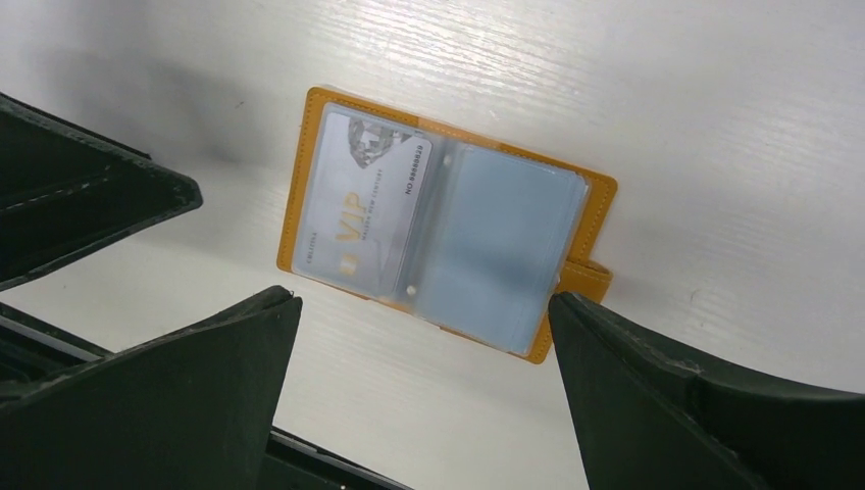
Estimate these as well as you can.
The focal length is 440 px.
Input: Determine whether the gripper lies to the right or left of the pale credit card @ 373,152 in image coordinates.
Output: Right
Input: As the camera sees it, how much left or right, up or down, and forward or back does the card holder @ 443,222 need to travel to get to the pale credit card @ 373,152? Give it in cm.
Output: Left: 3.5 cm, up: 3.5 cm, back: 0.2 cm
